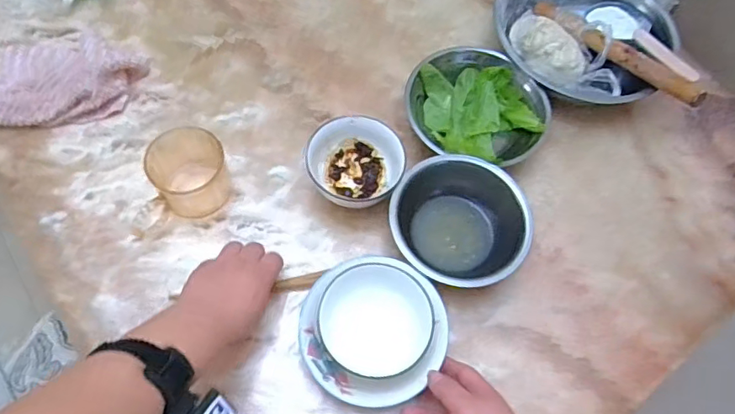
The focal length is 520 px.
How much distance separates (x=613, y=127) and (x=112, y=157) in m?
0.63

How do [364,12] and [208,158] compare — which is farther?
[364,12]

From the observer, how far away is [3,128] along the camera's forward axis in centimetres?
63.0

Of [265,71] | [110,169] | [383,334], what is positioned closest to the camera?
[383,334]

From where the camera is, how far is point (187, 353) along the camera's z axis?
0.41m

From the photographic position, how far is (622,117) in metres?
0.68

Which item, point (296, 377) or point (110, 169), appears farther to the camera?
point (110, 169)

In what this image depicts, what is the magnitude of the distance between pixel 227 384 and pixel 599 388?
0.38 meters

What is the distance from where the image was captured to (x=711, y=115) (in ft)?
2.22

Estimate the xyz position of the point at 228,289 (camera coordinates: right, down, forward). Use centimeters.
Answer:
(-12.6, 7.5, 47.4)

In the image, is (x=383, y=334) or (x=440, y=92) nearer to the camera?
(x=383, y=334)

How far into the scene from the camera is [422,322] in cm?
50.7

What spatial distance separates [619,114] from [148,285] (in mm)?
616

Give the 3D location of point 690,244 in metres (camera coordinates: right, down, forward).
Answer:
(0.376, 0.044, 0.610)

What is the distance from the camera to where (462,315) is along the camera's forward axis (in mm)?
575

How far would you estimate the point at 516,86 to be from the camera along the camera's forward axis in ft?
2.18

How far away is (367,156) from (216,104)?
0.21m

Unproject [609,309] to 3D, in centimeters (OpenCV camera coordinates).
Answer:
(26.6, 11.2, 57.6)

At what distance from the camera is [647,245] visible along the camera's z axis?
600 mm

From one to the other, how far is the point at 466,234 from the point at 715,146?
34.1 centimetres

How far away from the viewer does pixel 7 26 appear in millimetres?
718

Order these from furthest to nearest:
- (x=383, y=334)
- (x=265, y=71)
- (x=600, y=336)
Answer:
(x=265, y=71), (x=600, y=336), (x=383, y=334)

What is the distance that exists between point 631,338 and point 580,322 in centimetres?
5.6
